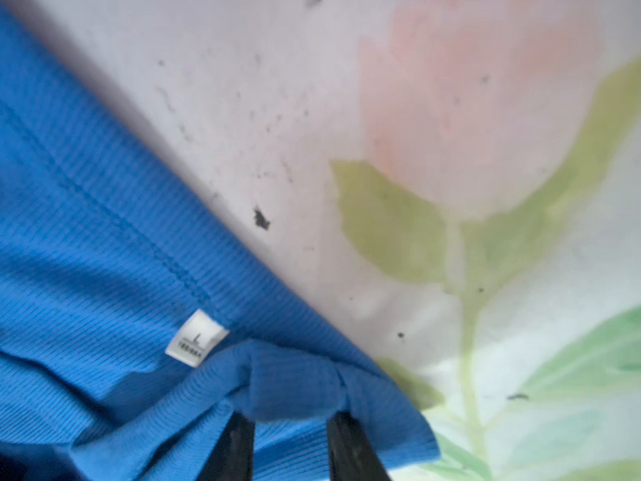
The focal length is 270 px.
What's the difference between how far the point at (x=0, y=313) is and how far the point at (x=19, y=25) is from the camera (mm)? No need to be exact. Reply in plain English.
My estimate is 26 mm.

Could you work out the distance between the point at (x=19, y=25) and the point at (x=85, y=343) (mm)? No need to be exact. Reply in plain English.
Approximately 81 mm.

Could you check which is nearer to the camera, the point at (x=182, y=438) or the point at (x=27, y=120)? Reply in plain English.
The point at (x=27, y=120) is the nearer one.

